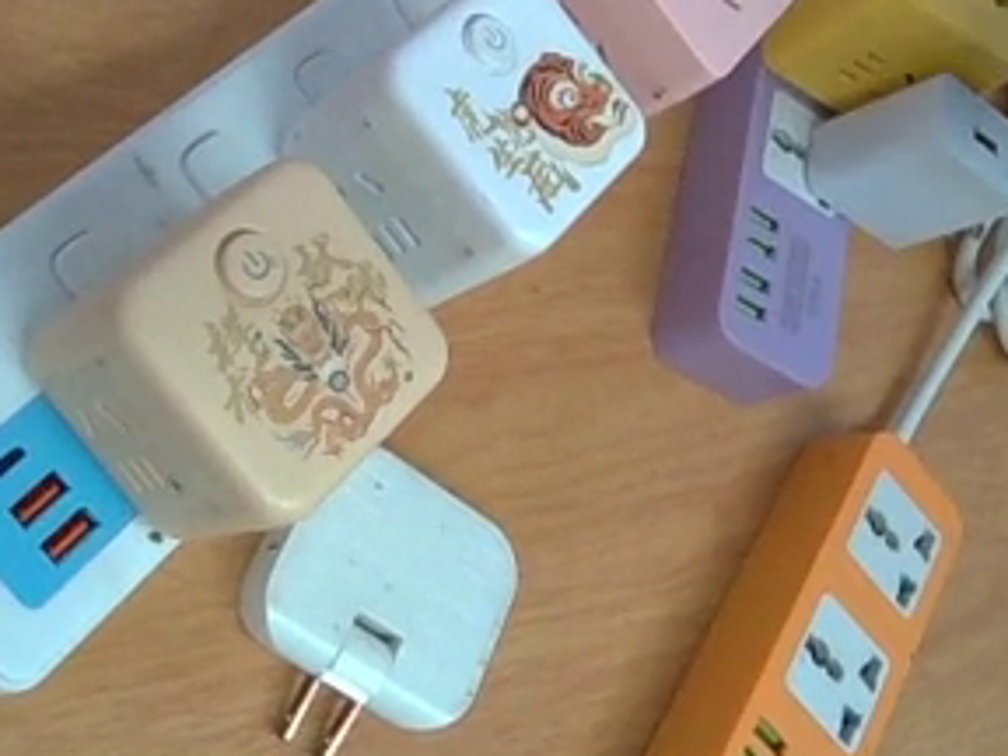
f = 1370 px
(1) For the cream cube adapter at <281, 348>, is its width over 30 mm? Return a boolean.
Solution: True
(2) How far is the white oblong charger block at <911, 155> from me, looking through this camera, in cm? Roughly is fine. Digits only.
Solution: 42
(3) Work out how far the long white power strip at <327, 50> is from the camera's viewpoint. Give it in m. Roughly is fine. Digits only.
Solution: 0.36
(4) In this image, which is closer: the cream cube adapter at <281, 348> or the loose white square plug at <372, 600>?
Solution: cream cube adapter
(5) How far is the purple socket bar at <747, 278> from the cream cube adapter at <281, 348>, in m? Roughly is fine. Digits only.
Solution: 0.21
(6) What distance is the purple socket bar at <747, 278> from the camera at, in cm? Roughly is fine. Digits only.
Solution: 42
